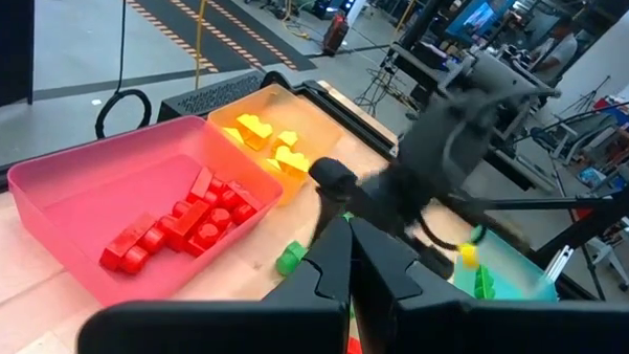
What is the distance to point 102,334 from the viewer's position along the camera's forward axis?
3.5cm

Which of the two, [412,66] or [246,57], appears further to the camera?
[246,57]

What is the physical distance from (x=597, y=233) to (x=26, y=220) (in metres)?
0.96

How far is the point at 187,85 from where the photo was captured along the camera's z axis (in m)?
2.33

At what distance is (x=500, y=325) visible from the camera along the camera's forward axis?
0.03 m

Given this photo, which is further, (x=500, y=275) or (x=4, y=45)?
(x=4, y=45)

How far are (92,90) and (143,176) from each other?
5.940 ft

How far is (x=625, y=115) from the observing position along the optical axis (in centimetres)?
410.6

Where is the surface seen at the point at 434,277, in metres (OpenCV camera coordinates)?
(0.024, 0.020, 0.067)

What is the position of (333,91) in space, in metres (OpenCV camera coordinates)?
(0.055, -0.251, 1.000)

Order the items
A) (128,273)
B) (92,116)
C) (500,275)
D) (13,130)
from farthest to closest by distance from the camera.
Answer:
(92,116), (13,130), (500,275), (128,273)

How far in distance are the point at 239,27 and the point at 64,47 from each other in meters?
1.74

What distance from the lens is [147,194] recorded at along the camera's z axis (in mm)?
452

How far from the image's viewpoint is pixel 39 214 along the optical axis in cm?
31.5

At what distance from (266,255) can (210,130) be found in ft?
0.69

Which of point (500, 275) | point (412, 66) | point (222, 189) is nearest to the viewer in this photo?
point (222, 189)

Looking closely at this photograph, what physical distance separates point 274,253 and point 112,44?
2.46 metres

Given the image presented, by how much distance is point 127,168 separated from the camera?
456 millimetres

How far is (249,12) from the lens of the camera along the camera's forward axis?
393.4 centimetres

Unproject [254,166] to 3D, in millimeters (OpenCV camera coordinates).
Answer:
(-88, -16, 501)

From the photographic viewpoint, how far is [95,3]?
2.58 metres

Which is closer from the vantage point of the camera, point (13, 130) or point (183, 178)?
point (183, 178)

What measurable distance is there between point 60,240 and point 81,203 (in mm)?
93
